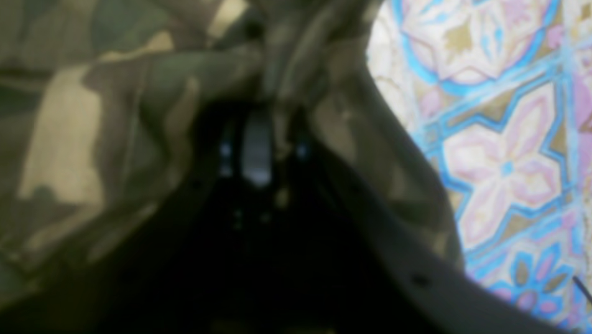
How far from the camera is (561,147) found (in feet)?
0.607

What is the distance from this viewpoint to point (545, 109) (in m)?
0.175

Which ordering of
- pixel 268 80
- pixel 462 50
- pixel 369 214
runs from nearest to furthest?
pixel 369 214
pixel 268 80
pixel 462 50

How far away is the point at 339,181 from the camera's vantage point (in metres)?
0.087

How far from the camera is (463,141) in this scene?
16.4cm

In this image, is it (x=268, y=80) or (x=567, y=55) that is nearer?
(x=268, y=80)

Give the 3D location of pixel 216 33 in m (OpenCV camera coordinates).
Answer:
(-0.025, -0.042, 0.105)

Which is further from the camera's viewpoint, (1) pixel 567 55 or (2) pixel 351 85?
(1) pixel 567 55

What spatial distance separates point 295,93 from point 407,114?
6.2 centimetres

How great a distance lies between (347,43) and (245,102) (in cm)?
4.2

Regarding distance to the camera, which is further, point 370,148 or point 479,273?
point 479,273

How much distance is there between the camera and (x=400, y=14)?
137 millimetres

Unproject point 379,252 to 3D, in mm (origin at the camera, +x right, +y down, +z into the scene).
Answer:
(16, 16, 67)

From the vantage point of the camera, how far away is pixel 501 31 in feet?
0.505

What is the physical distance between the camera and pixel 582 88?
17.9cm

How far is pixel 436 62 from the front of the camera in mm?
148

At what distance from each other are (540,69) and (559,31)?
1.9cm

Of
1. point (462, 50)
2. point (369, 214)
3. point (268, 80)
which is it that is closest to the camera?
point (369, 214)

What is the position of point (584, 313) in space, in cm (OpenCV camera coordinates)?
(18.5, 9.4, 23.3)

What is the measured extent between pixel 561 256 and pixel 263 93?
0.678ft

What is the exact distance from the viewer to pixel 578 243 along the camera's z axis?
0.211 m

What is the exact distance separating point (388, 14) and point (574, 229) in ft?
0.563

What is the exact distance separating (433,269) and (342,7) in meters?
0.087
